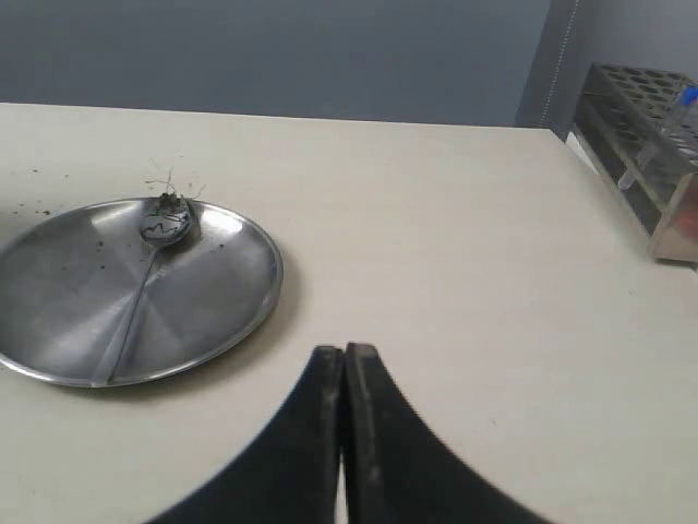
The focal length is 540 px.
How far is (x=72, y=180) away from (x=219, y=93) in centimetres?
42.0

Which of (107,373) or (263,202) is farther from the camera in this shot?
(263,202)

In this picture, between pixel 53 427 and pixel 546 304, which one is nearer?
pixel 53 427

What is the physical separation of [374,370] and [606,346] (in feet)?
1.129

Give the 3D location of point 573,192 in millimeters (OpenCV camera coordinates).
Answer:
(240, -51, 576)

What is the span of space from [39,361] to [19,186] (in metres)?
0.234

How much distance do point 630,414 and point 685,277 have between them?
0.184 metres

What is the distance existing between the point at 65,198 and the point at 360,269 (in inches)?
10.66

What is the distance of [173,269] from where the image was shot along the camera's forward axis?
41.0 cm

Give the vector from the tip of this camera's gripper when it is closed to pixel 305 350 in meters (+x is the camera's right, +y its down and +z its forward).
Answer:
(-0.027, 0.043, 0.241)

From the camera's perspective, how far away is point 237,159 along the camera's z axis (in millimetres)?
570

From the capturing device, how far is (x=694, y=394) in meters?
0.361

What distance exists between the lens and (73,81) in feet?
2.772

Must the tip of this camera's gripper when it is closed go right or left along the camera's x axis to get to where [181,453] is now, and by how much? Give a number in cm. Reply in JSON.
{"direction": "left", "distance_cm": 9.0}

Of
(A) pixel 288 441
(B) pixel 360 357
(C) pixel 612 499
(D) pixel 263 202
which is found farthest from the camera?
(D) pixel 263 202

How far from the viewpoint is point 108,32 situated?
810 millimetres

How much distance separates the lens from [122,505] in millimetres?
272

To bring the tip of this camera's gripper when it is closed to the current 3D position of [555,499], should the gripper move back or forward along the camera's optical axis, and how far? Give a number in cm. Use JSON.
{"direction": "forward", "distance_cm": 17.2}

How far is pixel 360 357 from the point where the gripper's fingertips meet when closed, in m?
0.015

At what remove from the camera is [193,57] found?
0.844m

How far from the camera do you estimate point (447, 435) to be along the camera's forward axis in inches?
12.55

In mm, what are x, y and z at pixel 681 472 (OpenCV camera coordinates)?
(192, 134, 312)

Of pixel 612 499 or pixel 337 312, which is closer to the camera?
pixel 612 499

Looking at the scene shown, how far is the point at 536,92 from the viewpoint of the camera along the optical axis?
1.112m

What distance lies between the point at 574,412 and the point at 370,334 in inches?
5.44

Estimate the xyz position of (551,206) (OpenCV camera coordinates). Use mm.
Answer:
(206, -34, 546)

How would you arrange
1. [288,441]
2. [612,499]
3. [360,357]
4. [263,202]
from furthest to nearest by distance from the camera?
[263,202], [612,499], [360,357], [288,441]
